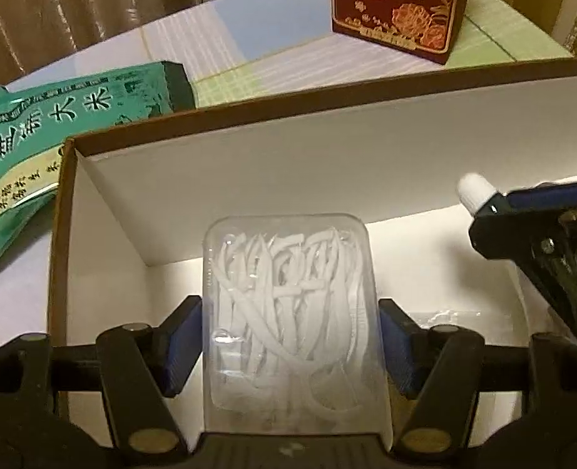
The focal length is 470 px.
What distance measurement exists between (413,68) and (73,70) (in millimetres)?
303

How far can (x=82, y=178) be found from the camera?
185mm

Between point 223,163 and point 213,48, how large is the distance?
0.220 meters

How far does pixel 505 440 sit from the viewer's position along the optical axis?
59mm

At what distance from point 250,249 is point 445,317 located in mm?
144

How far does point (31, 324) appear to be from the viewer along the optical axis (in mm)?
257

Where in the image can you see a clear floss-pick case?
(291, 315)

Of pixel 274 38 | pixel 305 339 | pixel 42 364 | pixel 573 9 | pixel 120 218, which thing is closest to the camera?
pixel 42 364

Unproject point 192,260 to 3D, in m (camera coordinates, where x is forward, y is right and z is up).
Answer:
(0.274, -0.057, -0.016)

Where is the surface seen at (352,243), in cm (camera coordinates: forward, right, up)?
(15.1, 2.1, -0.3)

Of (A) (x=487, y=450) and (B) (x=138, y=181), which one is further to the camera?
(B) (x=138, y=181)

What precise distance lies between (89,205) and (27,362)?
0.398 feet

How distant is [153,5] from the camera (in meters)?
1.193

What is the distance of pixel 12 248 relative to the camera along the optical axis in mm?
284

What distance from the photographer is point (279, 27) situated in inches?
15.36

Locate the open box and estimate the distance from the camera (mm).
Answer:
(425,145), 223 mm

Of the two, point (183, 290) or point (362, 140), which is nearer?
point (362, 140)

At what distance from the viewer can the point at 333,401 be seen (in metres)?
0.128

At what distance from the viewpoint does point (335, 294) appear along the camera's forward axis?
0.143m
